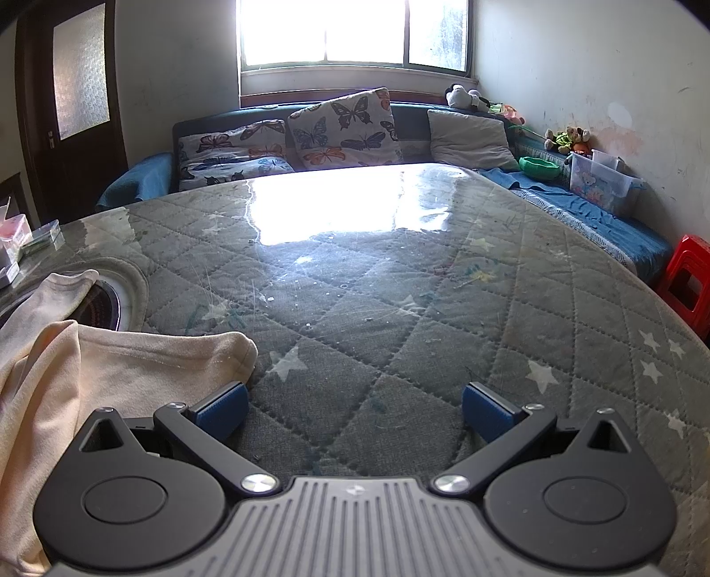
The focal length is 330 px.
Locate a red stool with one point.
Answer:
(688, 275)

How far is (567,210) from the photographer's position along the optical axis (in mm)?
1317

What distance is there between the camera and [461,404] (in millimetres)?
144

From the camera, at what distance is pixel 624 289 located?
9.56 inches

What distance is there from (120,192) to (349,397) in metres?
1.38

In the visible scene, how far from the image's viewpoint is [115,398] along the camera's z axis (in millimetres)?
144

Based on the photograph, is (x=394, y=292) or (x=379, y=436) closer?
(x=379, y=436)

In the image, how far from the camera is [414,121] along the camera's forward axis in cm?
186.2

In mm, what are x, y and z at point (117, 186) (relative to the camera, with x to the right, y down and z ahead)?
(-981, -503, 1036)

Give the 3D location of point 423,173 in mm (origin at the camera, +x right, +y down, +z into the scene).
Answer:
(110, -216, 490)

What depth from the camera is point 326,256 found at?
0.27 metres

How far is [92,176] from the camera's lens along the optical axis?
163.3cm

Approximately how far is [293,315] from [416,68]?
10.178ft

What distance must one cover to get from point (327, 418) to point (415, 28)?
3292 mm

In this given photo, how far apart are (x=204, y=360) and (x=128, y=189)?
1.32m

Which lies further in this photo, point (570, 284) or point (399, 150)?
point (399, 150)

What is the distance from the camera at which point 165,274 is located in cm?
25.6
